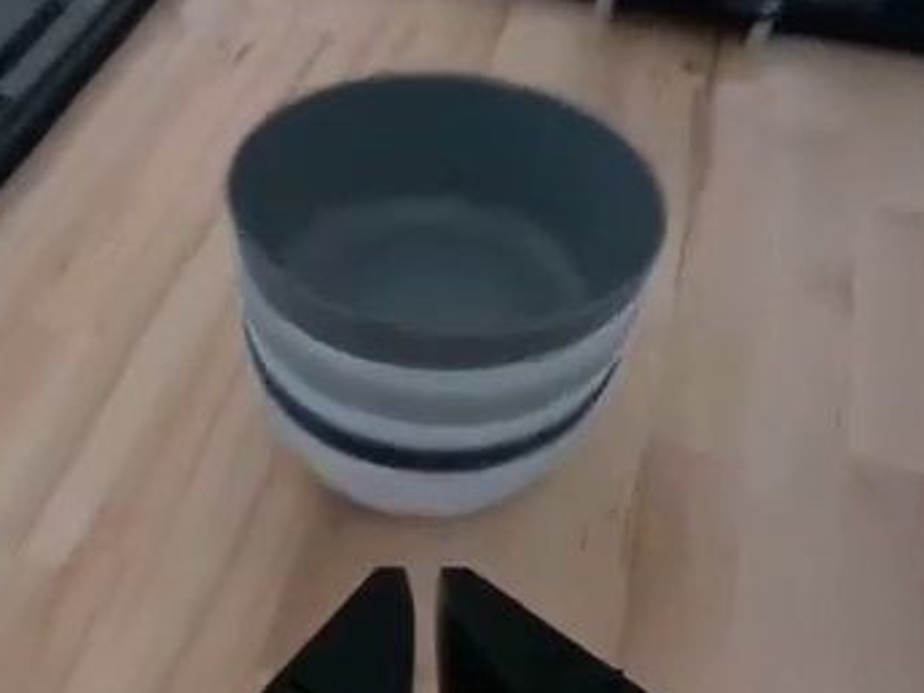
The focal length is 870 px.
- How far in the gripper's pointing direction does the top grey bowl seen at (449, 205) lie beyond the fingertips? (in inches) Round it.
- Approximately 12 inches.
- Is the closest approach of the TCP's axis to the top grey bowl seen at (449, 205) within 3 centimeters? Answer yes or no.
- no
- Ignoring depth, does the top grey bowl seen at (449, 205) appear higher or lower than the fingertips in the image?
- Higher.
